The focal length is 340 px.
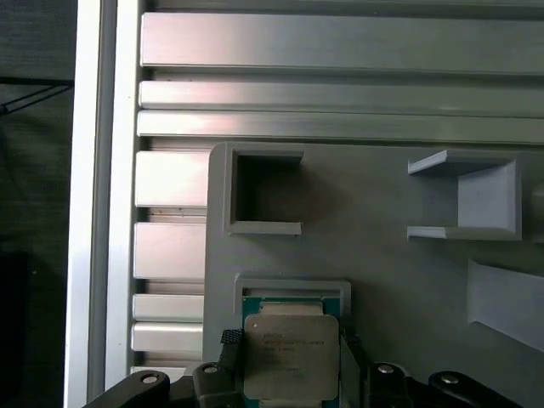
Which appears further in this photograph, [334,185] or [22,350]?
[22,350]

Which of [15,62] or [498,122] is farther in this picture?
[15,62]

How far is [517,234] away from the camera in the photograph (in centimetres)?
14.0

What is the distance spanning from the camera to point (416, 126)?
189mm

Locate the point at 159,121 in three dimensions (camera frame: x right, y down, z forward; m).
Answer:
(-0.063, -0.048, 0.190)

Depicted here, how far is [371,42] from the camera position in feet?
0.624

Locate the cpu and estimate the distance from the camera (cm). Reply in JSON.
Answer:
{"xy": [289, 352], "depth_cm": 14.8}

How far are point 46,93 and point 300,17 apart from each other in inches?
41.31

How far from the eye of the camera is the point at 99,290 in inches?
7.44

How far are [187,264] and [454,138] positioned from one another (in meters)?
0.165

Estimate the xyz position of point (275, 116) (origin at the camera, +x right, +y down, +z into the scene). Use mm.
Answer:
(3, -51, 189)

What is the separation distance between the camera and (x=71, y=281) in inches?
7.34

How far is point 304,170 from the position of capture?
0.182 meters

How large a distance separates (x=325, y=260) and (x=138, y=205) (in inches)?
4.25

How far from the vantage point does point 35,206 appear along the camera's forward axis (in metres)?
1.042

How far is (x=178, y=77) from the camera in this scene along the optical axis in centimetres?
19.4

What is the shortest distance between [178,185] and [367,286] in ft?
0.382
